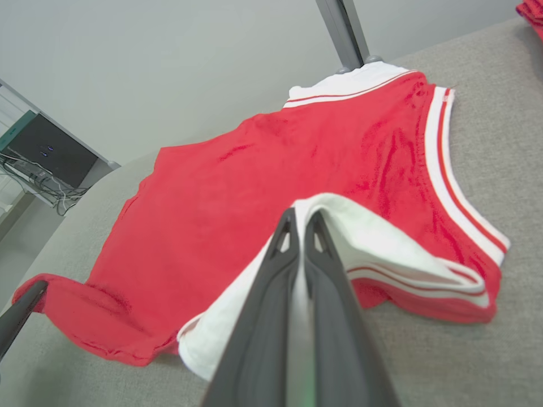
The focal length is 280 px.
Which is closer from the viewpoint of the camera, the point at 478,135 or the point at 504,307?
the point at 504,307

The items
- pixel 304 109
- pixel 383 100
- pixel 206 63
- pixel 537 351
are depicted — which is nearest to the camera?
pixel 537 351

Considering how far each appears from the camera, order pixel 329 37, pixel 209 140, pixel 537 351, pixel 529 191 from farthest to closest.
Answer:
pixel 329 37, pixel 209 140, pixel 529 191, pixel 537 351

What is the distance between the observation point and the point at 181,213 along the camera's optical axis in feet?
1.059

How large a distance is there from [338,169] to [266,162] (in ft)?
0.308

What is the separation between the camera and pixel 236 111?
31.76 inches

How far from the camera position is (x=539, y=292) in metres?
0.121

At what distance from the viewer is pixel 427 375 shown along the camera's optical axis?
131 mm

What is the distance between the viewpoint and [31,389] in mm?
303

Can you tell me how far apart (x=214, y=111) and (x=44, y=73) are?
0.533 metres

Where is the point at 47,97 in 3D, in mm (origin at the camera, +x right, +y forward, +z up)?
(-738, 979, 352)

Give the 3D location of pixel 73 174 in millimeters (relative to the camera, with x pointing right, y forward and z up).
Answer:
(-1451, 2198, 213)

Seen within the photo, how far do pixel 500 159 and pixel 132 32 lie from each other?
81.4cm

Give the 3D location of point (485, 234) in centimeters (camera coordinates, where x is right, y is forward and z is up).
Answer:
(12.2, 14.4, -1.8)

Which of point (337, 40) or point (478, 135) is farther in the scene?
point (337, 40)

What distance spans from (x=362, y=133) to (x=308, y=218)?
0.169m

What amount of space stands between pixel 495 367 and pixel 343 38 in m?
0.642

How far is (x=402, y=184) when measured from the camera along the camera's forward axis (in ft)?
0.626

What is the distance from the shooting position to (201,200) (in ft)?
1.042

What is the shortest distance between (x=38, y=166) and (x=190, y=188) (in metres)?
2.265

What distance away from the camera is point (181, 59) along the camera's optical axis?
0.721 m

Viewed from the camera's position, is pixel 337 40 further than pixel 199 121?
No

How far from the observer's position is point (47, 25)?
2.428 feet
